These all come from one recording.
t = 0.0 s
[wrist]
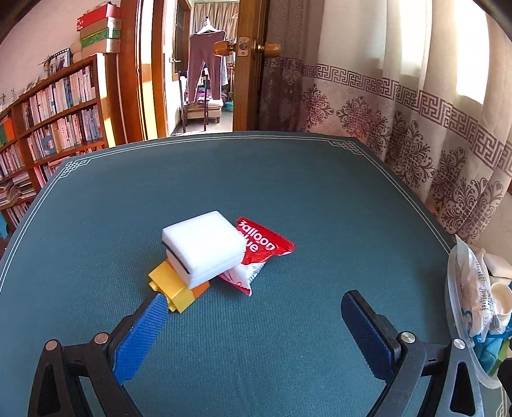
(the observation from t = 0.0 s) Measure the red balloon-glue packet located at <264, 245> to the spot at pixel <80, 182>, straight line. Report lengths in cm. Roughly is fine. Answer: Around 37 centimeters.
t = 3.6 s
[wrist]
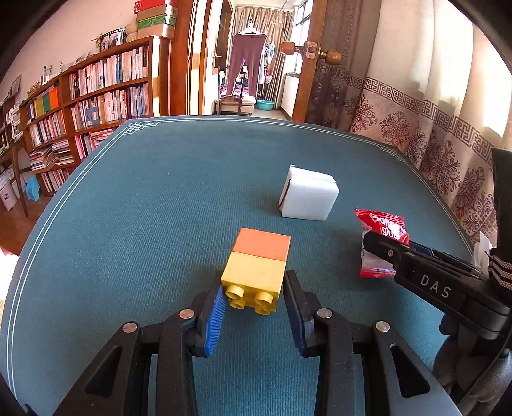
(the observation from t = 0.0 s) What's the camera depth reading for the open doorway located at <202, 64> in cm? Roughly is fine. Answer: I'd say 204 centimeters.
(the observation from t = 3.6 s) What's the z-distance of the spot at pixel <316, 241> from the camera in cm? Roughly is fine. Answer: The spot at pixel <316, 241> sits about 19 centimeters away.
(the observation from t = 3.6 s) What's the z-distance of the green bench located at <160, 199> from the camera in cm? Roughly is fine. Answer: Around 21 centimeters.
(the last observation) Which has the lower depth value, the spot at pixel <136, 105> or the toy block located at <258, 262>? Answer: The toy block located at <258, 262>, I think.
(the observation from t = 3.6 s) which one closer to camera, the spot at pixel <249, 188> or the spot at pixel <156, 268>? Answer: That's the spot at pixel <156, 268>.
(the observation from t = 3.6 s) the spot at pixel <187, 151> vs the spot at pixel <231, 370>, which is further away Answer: The spot at pixel <187, 151> is farther.
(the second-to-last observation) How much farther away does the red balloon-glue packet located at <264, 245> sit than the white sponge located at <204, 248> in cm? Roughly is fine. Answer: Roughly 5 centimeters farther from the camera.
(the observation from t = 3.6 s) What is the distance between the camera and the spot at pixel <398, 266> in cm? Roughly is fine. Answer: I'd estimate 11 centimeters.
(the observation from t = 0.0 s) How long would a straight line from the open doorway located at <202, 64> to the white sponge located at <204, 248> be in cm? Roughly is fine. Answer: My estimate is 265 centimeters.
